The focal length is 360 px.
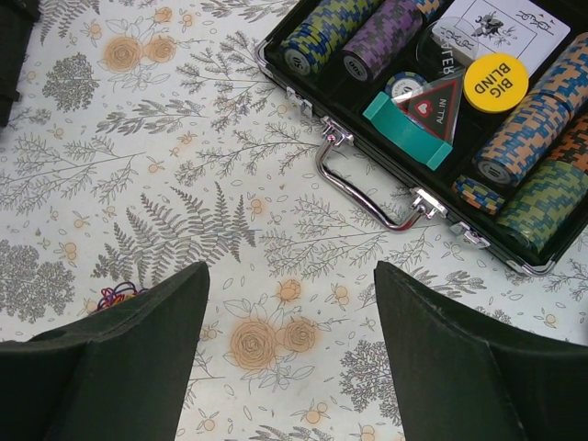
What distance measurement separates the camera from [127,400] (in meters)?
0.08

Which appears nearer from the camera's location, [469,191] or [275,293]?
[469,191]

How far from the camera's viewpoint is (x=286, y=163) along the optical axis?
0.33m

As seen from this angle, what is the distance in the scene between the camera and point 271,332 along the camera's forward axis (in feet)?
1.03

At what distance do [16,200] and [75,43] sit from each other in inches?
6.73

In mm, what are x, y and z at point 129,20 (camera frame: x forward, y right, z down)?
(367, -170, -210)

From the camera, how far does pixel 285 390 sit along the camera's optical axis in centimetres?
30.5

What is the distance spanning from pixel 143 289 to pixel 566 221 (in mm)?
355

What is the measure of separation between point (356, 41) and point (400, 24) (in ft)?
0.13

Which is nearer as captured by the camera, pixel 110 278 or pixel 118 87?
pixel 110 278

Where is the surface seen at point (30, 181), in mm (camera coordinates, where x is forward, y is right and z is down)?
(350, -259, -42)

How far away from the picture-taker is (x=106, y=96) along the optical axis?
14.06 inches

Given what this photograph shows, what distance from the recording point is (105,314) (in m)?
0.09

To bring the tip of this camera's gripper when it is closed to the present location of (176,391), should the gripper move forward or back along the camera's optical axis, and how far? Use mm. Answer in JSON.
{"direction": "back", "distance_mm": 37}

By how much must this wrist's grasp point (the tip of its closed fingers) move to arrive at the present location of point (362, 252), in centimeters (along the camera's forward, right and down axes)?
(16.7, 6.1, 0.5)

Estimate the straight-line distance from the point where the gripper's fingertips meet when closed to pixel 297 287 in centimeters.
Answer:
17.1

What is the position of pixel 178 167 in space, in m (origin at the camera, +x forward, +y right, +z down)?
(0.341, -0.109, -0.054)

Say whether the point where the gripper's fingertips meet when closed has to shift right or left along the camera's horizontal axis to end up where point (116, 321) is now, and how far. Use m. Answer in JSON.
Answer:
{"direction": "left", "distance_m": 0.041}

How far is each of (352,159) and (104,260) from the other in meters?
0.25

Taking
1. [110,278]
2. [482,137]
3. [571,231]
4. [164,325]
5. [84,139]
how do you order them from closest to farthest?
[164,325], [571,231], [482,137], [110,278], [84,139]

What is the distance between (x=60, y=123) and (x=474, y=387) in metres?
0.41

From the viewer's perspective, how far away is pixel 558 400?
0.05 m

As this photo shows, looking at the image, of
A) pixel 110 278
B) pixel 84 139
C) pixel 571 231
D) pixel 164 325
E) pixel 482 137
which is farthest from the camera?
pixel 84 139

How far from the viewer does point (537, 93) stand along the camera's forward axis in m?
0.28

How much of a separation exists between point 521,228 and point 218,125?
0.27m

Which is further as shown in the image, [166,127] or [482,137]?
[166,127]

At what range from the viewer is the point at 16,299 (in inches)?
13.17
